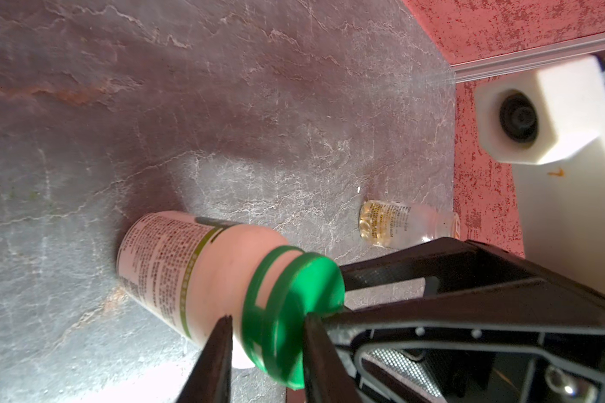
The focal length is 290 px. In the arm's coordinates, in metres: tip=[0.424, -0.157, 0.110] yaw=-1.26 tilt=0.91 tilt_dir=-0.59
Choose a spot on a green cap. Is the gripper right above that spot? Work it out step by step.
Green cap: pixel (309, 288)
Spot straight below the gripper: (265, 333)
Gap right in the image ≈ 0.013 m
Gap up in the image ≈ 0.013 m
Image right, in the arm's axes = (cos(yaw), sin(yaw)) = (cos(-1.26), sin(-1.26)) = (0.306, -0.952)
Image up, in the arm's axes = (-sin(yaw), cos(yaw)) = (0.952, 0.306)
Move = gap right × image right + gap up × image up = 0.013 × (0.306, -0.952) + 0.013 × (0.952, 0.306) = (0.016, -0.008) m
New position = tip + move = (0.424, -0.157) + (0.016, -0.008) = (0.440, -0.165) m
Length of the move = √(0.016² + (-0.008)²) = 0.018 m
Lined up (within 0.02 m)? 0.018 < 0.02, so yes
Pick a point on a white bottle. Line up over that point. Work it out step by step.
White bottle: pixel (203, 270)
Spot straight below the gripper: (265, 333)
Gap right in the image ≈ -0.005 m
Gap up in the image ≈ 0.014 m
Image right, in the arm's axes = (cos(yaw), sin(yaw)) = (cos(-1.26), sin(-1.26)) = (0.306, -0.952)
Image up, in the arm's axes = (-sin(yaw), cos(yaw)) = (0.952, 0.306)
Move = gap right × image right + gap up × image up = -0.005 × (0.306, -0.952) + 0.014 × (0.952, 0.306) = (0.012, 0.009) m
New position = tip + move = (0.424, -0.157) + (0.012, 0.009) = (0.436, -0.148) m
Length of the move = √(0.012² + 0.009²) = 0.015 m
Already lined up (within 0.02 m)? 0.015 < 0.02, so yes
